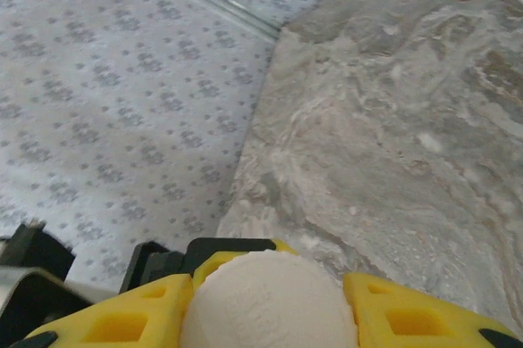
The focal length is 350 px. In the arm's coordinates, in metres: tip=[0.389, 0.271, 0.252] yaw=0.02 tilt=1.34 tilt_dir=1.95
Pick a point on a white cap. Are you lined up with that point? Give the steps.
White cap: pixel (271, 316)
Where the gripper would land if lowered straight down: (267, 292)
Error right in the image ≈ 0.011 m
Error up in the image ≈ -0.010 m
Image right, in the arm's axes = (cos(yaw), sin(yaw)) = (cos(0.02), sin(0.02)) = (1.000, 0.020)
Image up, in the arm's axes = (-sin(yaw), cos(yaw)) = (-0.020, 1.000)
Move = error right × image right + error up × image up = 0.011 × (1.000, 0.020) + (-0.010) × (-0.020, 1.000) = (0.011, -0.010) m
New position = tip + move = (0.389, 0.271) + (0.011, -0.010) = (0.400, 0.261) m
Distance to move = √(0.011² + (-0.010)²) = 0.015 m
Lined up (within 0.02 m)? 0.015 < 0.02, so yes
